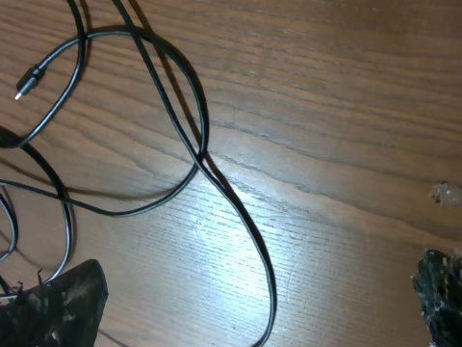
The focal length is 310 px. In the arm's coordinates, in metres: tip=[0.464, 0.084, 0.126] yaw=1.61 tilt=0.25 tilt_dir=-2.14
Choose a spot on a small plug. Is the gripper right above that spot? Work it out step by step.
Small plug: at (34, 75)
Where the gripper would land: (292, 169)
Error right in the picture ≈ -0.202 m
Error up in the picture ≈ 0.063 m
Picture right, in the arm's axes = (cos(yaw), sin(yaw)) = (cos(1.61), sin(1.61)) = (-0.039, 0.999)
Picture up, in the arm's axes = (-sin(yaw), cos(yaw)) = (-0.999, -0.039)
Move = error right * picture right + error up * picture up = -0.202 * (-0.039, 0.999) + 0.063 * (-0.999, -0.039) = (-0.055, -0.204) m
Goal = tip + move = (0.464, 0.084) + (-0.055, -0.204) = (0.409, -0.120) m
Distance to move = sqrt((-0.055)^2 + (-0.204)^2) = 0.211 m
Lined up (within 0.02 m)? 0.211 >= 0.02, so no
